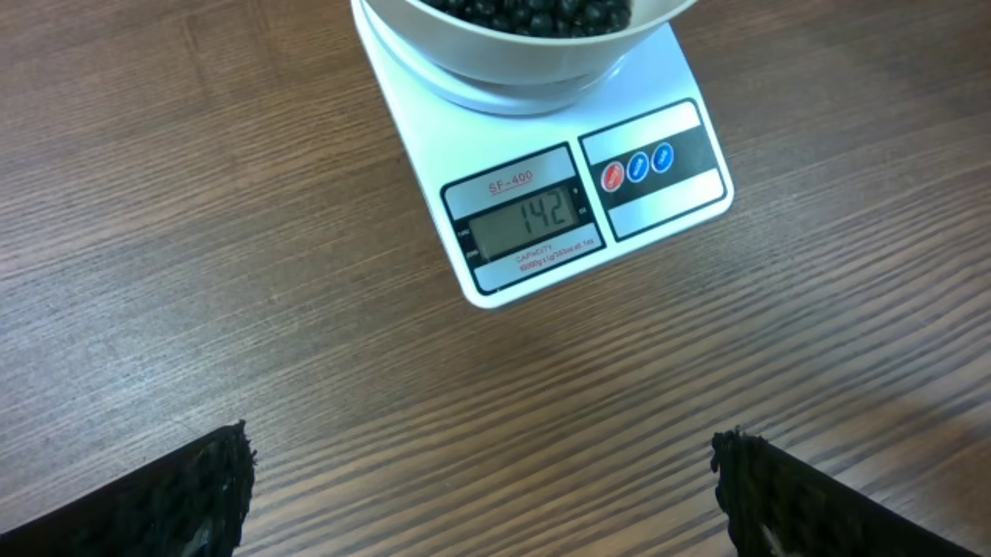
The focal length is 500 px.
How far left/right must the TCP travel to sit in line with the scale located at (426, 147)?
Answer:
Left 3.2 centimeters.
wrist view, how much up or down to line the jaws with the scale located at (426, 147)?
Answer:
Up 2.5 centimeters.
